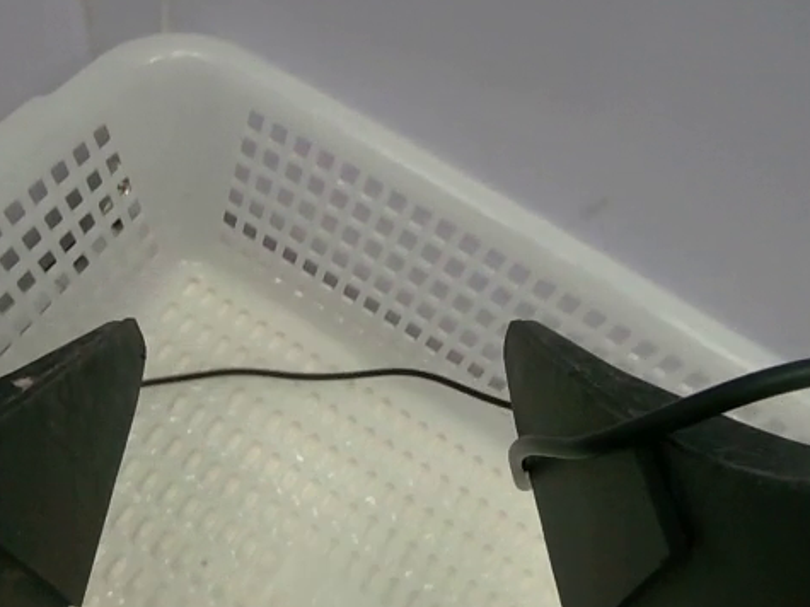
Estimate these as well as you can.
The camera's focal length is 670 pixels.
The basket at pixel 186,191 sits 6.1 inches from the gripper's fingertips.
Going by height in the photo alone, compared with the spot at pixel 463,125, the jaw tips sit lower.
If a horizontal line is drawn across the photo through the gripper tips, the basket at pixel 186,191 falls above it.
